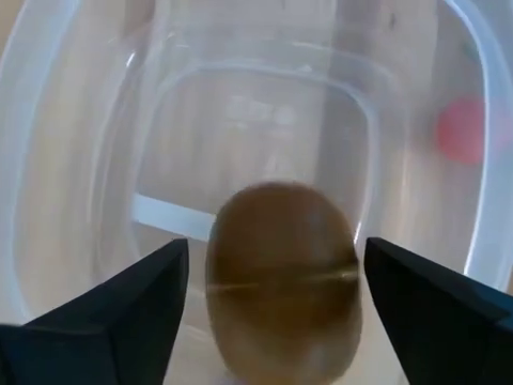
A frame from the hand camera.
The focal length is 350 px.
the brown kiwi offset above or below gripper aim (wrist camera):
1 cm down.
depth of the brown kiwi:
10 cm.
